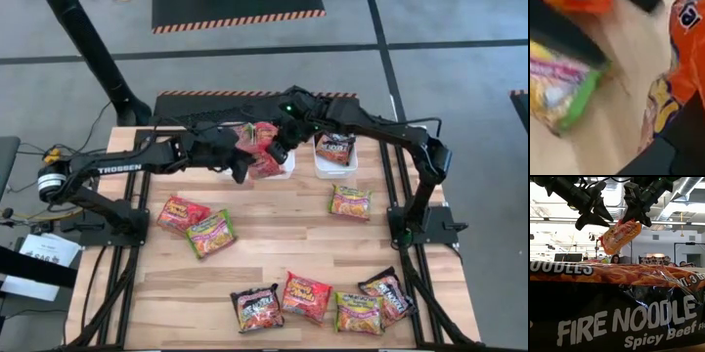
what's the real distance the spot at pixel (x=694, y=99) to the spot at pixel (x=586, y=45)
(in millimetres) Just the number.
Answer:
53
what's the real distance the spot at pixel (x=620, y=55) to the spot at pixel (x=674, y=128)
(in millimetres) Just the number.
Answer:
328
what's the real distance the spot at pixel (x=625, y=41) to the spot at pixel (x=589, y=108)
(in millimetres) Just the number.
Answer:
79
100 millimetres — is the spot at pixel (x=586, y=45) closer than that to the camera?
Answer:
no
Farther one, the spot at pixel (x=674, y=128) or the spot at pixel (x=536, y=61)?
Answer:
spot at pixel (x=536, y=61)
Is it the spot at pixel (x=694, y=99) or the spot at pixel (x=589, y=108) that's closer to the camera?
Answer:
spot at pixel (x=694, y=99)
